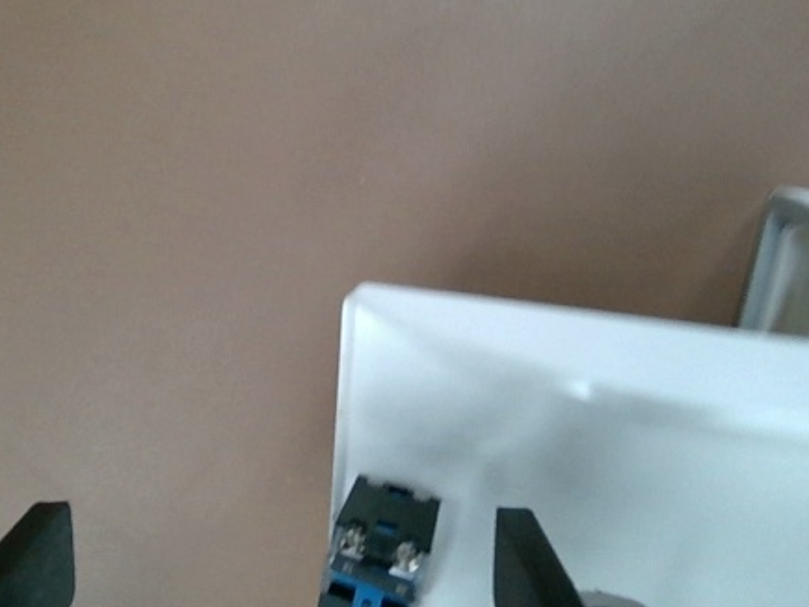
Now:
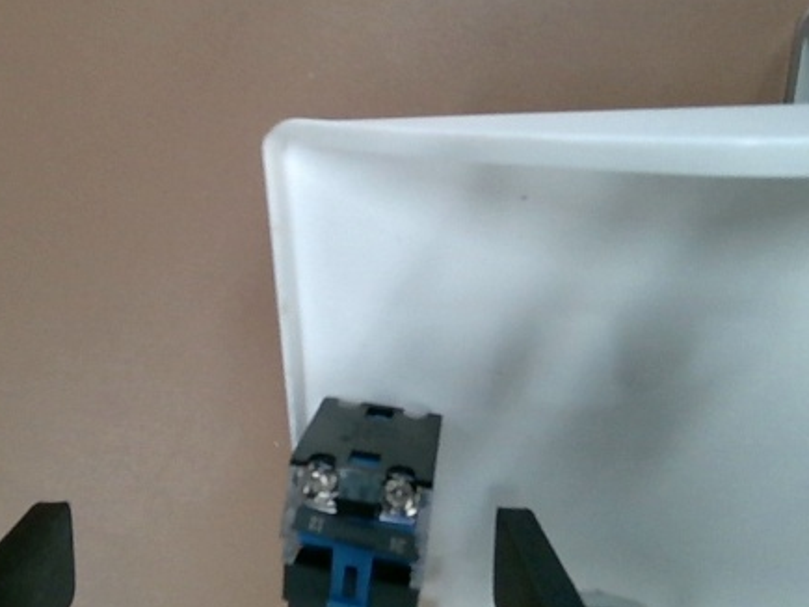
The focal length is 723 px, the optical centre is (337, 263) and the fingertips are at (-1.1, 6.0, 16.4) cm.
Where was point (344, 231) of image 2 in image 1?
[394, 365]
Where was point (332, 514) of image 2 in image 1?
[359, 561]
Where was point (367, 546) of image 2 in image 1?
[380, 587]
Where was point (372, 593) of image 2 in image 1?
out of view
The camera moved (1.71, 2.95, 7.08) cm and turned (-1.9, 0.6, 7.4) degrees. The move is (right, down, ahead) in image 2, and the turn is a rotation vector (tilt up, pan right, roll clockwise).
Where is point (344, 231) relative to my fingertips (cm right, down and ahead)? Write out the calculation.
In image 1: (394, 365)
Lens distortion: small
With the camera's turn undone = (394, 365) rotated by (1.9, -0.6, -7.4) degrees = (397, 333)
Disparity in y = 333 - 231 = 102 px
Pixels from centre = 333 - 263 = 70 px
Depth = (focal length × move down - pixels from centre × move ahead) / disparity = (723 × 2.95 - 70 × 7.08) / 102 = (2132.85 - 495.6) / 102 = 1637.25 / 102 = 16.1 cm
Right of the camera = (x - centre x) × depth / focal length = (344 - 337) × 16.1 / 723 = 0.2 cm
Down from the camera = (y - centre y) × depth / focal length = (231 - 263) × 16.1 / 723 = -0.7 cm
Offset = (right, down, depth) - fingertips = (0.2, -0.7, 16.1) - (-1.1, 6.0, 16.4) = (1.3, -6.7, -0.3) cm
Would closing now pinch that exact spot? no
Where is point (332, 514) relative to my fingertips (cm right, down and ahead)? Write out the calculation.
In image 1: (359, 561)
Lens distortion: small
With the camera's turn undone = (359, 561) rotated by (1.9, -0.6, -7.4) degrees = (387, 529)
Disparity in x = 387 - 332 = 55 px
Pixels from centre = 387 - 337 = 50 px
Depth = (focal length × move right - pixels from centre × move ahead) / disparity = (723 × 1.71 - 50 × 7.08) / 55 = (1236.33 - 354) / 55 = 882.33 / 55 = 16.0 cm
Right of the camera = (x - centre x) × depth / focal length = (332 - 337) × 16.0 / 723 = -0.1 cm
Down from the camera = (y - centre y) × depth / focal length = (514 - 263) × 16.0 / 723 = 5.6 cm
Offset = (right, down, depth) - fingertips = (-0.1, 5.6, 16.0) - (-1.1, 6.0, 16.4) = (1.0, -0.4, -0.4) cm
Would closing now pinch that exact spot? yes
